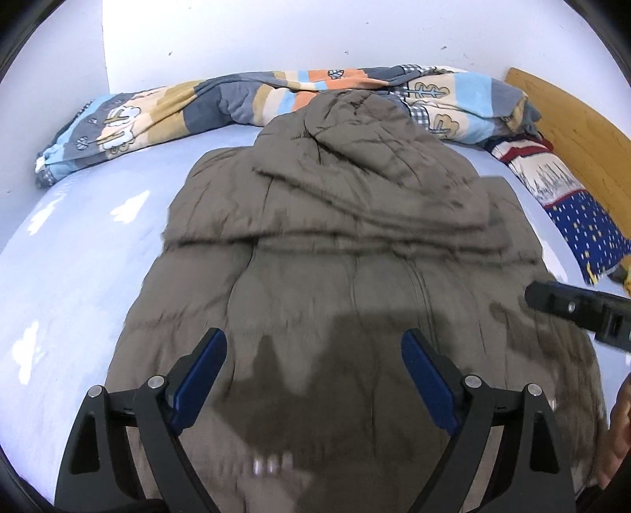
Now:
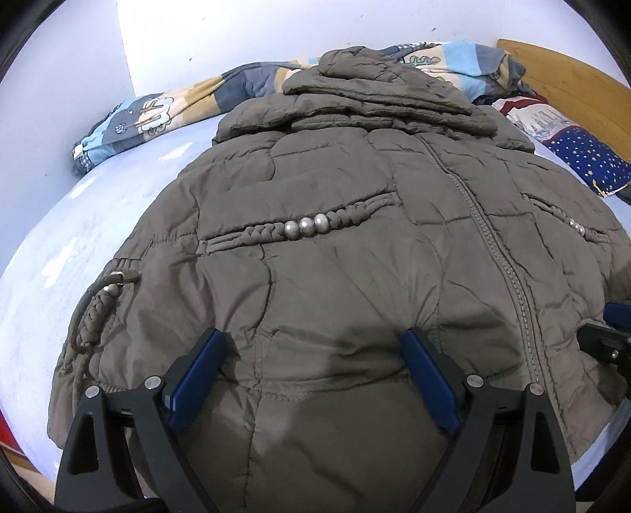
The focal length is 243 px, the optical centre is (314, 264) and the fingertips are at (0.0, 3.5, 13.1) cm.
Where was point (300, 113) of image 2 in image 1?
[270, 231]
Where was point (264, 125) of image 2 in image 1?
[222, 240]
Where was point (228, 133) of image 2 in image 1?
[177, 243]
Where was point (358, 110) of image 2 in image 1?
[348, 233]
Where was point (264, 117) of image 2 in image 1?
[222, 227]
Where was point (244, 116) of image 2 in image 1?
[197, 221]
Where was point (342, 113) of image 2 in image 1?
[327, 235]
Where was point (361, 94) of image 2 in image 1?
[356, 209]
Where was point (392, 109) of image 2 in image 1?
[395, 236]
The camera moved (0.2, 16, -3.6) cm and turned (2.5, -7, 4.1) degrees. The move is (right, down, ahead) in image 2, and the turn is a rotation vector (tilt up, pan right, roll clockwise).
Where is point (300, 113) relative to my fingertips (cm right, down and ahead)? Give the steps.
In image 1: (270, 231)
Lens distortion: too large to triangulate
Depth by eye ≈ 24.4 cm
Right of the camera ≈ -1.6 cm
Down from the camera ≈ -17.7 cm
From the fingertips = (right, down, depth) - fingertips = (-1.6, -17.7, 24.4) - (0.0, 3.5, 13.1) = (-1.6, -21.2, 11.3) cm
Between the fingers? no
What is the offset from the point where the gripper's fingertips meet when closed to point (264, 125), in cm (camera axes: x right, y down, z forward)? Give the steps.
In image 1: (222, 240)
Lens distortion: too large to triangulate
Depth by eye ≈ 25.3 cm
Right of the camera ≈ -6.0 cm
Down from the camera ≈ -16.6 cm
From the fingertips = (right, down, depth) - fingertips = (-6.0, -16.6, 25.3) - (0.0, 3.5, 13.1) = (-6.0, -20.1, 12.2) cm
Between the fingers? no
